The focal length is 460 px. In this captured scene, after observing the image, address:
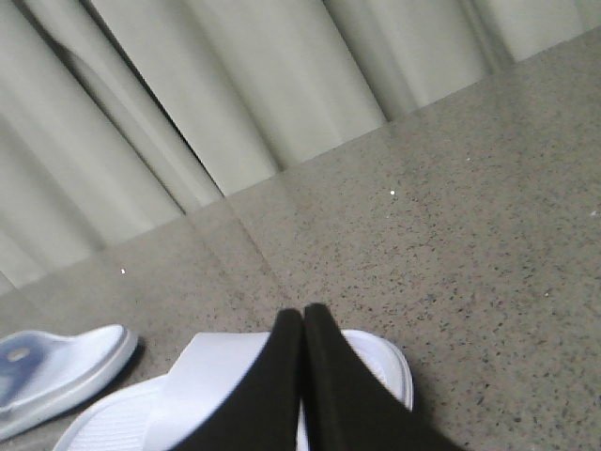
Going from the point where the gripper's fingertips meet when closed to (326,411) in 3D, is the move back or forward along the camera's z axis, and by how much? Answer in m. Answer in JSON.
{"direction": "back", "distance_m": 0.047}

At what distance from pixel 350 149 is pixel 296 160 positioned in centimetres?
10.4

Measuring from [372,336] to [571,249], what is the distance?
12.8 centimetres

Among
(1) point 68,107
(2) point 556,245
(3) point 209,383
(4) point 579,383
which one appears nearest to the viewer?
(4) point 579,383

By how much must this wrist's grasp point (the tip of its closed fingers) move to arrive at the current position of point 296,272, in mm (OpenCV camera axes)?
(-7, 18, 283)

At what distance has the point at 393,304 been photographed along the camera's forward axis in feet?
0.997

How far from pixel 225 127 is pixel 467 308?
1.517ft

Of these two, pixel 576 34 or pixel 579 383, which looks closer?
pixel 579 383

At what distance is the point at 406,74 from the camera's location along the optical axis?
589 mm

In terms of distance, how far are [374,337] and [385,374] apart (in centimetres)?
2.4

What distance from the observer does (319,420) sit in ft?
0.225

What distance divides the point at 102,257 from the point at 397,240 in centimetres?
55.0

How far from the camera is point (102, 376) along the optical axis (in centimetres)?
37.4

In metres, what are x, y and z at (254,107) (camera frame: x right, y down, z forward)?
(-0.070, -0.151, 0.643)

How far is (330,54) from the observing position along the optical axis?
587 millimetres

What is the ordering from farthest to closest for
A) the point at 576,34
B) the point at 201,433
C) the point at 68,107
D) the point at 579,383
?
1. the point at 68,107
2. the point at 576,34
3. the point at 579,383
4. the point at 201,433

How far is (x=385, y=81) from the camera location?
0.603 meters

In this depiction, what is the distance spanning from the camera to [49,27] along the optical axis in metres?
0.616

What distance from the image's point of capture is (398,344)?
0.895 ft

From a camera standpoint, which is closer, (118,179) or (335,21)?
(335,21)

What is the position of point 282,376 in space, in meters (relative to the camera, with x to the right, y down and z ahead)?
(-0.004, 0.028, 0.081)

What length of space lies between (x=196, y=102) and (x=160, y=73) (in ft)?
0.195

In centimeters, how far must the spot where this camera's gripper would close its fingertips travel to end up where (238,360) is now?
14.5

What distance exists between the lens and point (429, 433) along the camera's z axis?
63 mm

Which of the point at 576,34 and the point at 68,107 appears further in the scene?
the point at 68,107

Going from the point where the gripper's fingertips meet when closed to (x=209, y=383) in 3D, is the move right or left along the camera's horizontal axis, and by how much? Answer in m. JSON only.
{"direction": "left", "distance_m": 0.049}

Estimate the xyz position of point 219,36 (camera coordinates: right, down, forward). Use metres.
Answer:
(-0.111, -0.235, 0.604)
